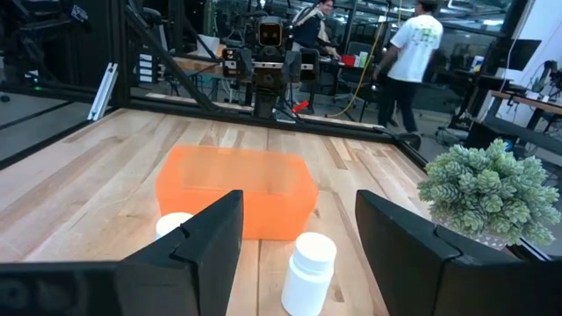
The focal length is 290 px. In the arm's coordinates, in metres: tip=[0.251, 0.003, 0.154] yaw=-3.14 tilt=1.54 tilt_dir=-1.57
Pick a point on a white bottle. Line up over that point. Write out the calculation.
White bottle: at (311, 262)
Where the gripper would land: below the picture
Error right in the picture ~ 0.027 m
Error up in the picture ~ 0.088 m
Picture right, in the arm's axes = (cos(yaw), sin(yaw)) = (cos(-3.14), sin(-3.14)) = (-1.000, -0.002)
Picture up, in the arm's axes = (-sin(yaw), cos(yaw)) = (0.002, -1.000)
Move = error right * picture right + error up * picture up = 0.027 * (-1.000, -0.002) + 0.088 * (0.002, -1.000) = (-0.027, -0.088) m
Goal = tip + move = (0.251, 0.003) + (-0.027, -0.088) = (0.224, -0.085) m
Distance to move = sqrt((-0.027)**2 + (-0.088)**2) = 0.092 m
Already lined up (within 0.02 m)? 0.092 >= 0.02, so no
